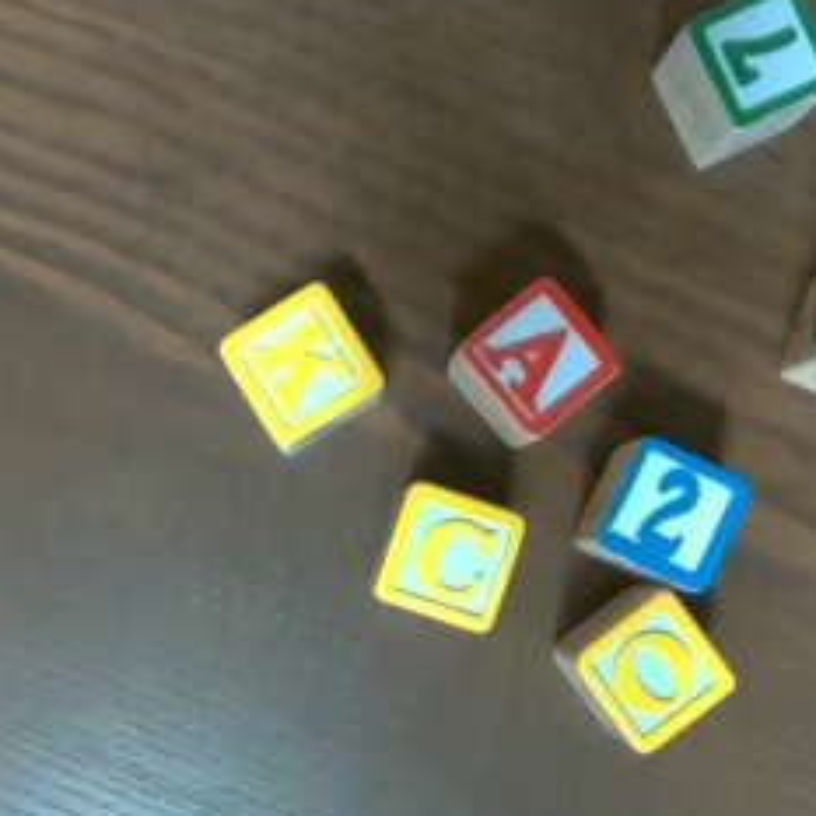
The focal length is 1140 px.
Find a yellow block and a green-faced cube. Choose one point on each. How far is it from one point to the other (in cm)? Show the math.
Yellow block: pixel (299, 355), depth ≈ 27.3 cm
Green-faced cube: pixel (747, 68), depth ≈ 27.5 cm
Difference in the image plane ≈ 13.0 cm
Depth difference = 27.5 − 27.3 = 0.2 cm
Distance = √(difference in the image plane² + depth difference²) = √(13.0² + 0.2²) = 13.0 cm
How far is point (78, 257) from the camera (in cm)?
30.2
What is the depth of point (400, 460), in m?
0.304
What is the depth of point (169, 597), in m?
0.302
